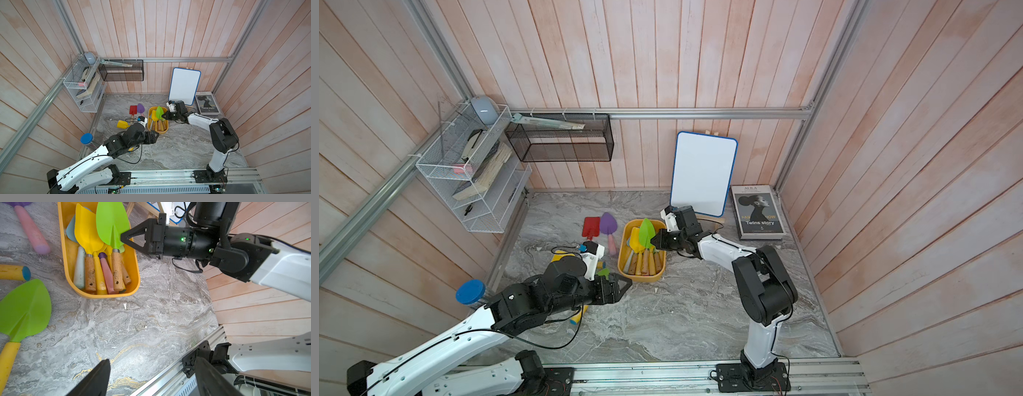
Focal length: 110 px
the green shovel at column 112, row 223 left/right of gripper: left
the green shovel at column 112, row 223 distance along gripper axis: 0.224 metres
